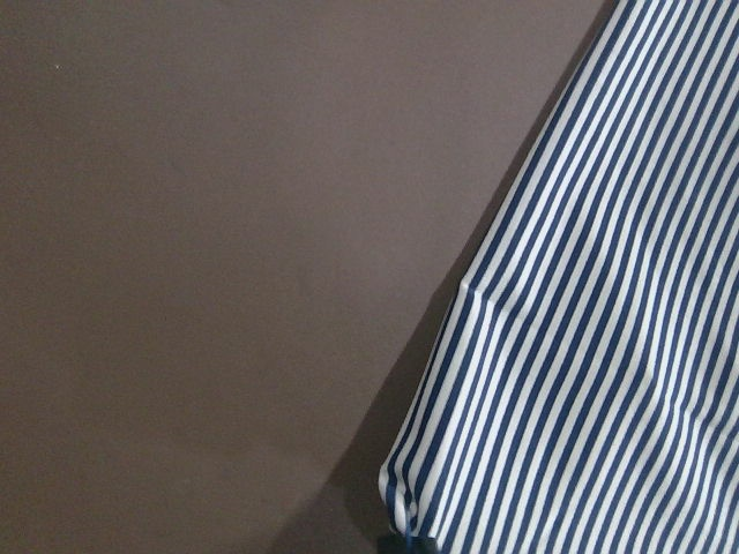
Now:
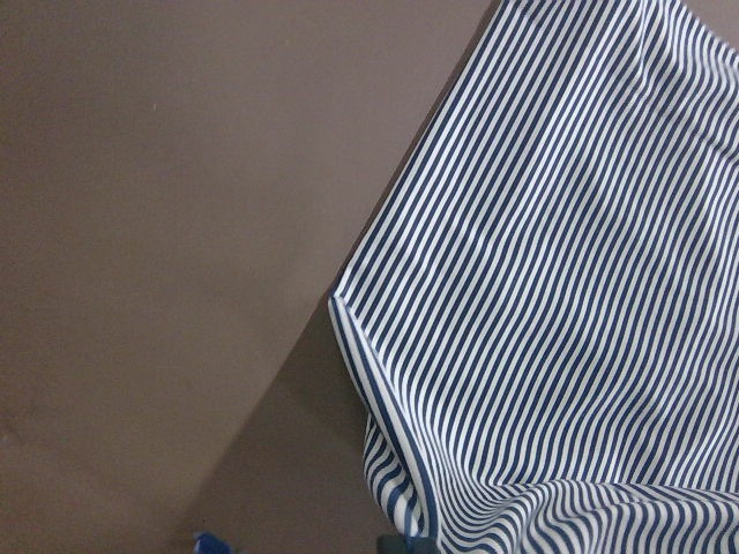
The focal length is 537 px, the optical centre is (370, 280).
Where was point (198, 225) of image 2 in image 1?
[115, 239]
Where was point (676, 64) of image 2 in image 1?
out of view
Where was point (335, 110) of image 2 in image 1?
[332, 76]
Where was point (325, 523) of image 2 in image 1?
out of view
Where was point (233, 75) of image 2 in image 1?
[184, 22]
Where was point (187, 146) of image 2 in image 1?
[108, 121]
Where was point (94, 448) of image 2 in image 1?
out of view
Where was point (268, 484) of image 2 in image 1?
out of view
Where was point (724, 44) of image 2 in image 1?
out of view
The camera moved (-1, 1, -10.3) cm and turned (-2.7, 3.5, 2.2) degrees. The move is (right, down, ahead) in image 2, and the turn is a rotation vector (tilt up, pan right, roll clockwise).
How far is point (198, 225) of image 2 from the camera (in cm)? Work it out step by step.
In image 1: (115, 239)
Lens distortion: small
Corrected for the turn = (115, 239) rotated by (2.7, -3.5, -2.2) degrees = (70, 223)
Shift in x = 70 - 198 = -128 px
Pixels from centre = 70 - 370 = -300 px
Depth = (focal length · move right - pixels from centre · move ahead) / shift = (537 · (-1) - (-300) · (-10.3)) / (-128) = (-537 - 3090) / (-128) = -3627 / (-128) = 28.3 cm
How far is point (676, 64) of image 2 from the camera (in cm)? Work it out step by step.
In image 1: out of view, so can't triangulate
Depth ≈ 33.8 cm
